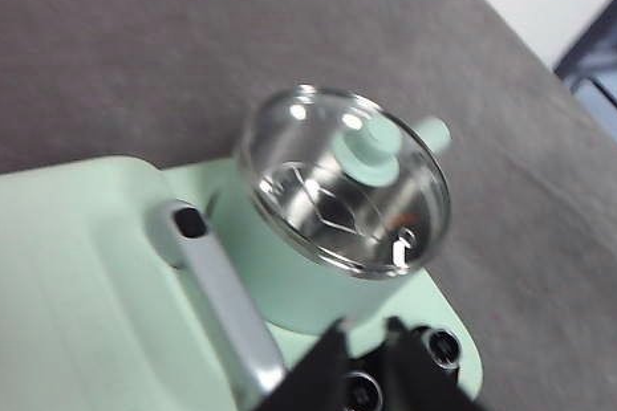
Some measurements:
Prompt: Which gripper side, left or right, should face away from the steamer for a sideways push, as the camera sees it?
1: left 2: right
Response: 2: right

Prompt: If the image were displayed upside down on a monitor, which of the steamer or the lid would a viewer see further up the screen?
1: the steamer 2: the lid
Response: 1: the steamer

